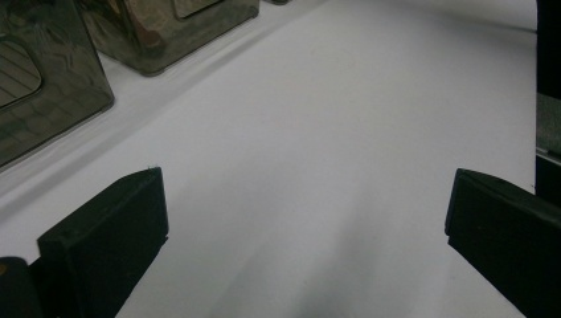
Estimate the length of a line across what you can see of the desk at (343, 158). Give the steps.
Real size ≈ 32.5 cm
Endpoints: (25, 158), (533, 158)
Size in the image = 533 − 25 = 508 px
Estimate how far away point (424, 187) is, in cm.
17.5
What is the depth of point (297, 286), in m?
0.131
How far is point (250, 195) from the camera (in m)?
0.160
